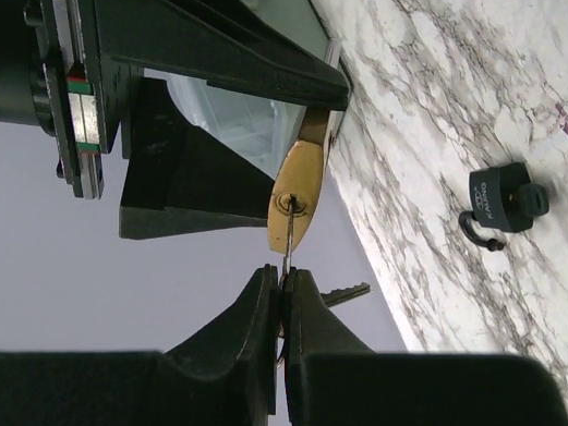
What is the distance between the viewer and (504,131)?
1.143ft

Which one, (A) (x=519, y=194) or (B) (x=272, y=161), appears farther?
(B) (x=272, y=161)

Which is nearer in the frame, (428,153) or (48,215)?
(428,153)

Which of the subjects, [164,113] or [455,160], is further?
[455,160]

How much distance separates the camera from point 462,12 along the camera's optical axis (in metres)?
0.350

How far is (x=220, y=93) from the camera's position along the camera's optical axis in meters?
0.566

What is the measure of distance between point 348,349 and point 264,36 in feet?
0.379

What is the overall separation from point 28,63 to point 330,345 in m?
0.144

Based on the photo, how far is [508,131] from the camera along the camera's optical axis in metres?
0.343

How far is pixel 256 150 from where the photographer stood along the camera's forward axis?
61.9cm

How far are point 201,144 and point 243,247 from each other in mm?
556

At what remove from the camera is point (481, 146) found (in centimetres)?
38.1

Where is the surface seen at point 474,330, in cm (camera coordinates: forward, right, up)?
(49.3, 22.8, -14.1)

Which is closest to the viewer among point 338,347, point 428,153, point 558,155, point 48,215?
point 338,347

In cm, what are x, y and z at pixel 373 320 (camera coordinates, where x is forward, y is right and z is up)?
(74.3, 15.8, -19.1)

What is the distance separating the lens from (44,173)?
0.747 meters

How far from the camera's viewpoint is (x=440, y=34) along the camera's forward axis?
0.383 meters

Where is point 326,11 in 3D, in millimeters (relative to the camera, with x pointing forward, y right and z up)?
(590, 59, 277)

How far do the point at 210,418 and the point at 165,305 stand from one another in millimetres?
700

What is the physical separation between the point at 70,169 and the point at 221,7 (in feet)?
0.271

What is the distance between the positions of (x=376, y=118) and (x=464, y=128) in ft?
0.569

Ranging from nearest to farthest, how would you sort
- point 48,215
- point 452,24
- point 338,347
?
point 338,347 → point 452,24 → point 48,215

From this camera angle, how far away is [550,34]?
280 millimetres
